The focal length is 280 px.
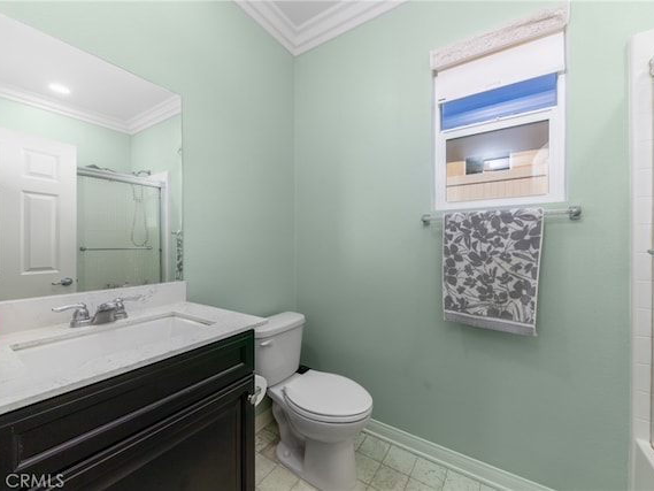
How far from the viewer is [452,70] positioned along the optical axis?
1387 mm

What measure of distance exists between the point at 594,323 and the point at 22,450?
5.79ft

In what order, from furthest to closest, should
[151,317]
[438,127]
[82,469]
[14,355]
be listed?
[438,127], [151,317], [14,355], [82,469]

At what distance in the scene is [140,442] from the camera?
0.71 m

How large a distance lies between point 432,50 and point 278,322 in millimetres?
1671

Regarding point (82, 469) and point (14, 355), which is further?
point (14, 355)

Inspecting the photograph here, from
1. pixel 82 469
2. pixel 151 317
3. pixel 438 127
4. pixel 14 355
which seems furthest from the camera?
pixel 438 127

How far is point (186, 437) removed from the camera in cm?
82

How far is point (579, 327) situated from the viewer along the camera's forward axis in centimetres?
112

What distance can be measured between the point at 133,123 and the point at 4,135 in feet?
1.34

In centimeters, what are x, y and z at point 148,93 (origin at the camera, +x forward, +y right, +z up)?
(126, -79, 67)

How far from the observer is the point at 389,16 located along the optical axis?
5.11 ft

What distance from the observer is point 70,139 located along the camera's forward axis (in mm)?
1079

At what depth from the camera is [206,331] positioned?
3.02 feet

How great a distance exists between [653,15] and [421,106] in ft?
2.83

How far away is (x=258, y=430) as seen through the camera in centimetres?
170

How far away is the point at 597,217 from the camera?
1.09 metres

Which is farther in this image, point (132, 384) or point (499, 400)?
point (499, 400)

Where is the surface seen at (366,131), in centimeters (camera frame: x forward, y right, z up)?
(165, 24, 68)

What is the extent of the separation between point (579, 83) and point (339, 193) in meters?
1.21

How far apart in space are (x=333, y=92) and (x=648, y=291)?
5.93 feet

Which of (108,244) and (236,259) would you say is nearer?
(108,244)

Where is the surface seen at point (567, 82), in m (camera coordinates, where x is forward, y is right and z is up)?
(1.13, 1.01, 0.68)
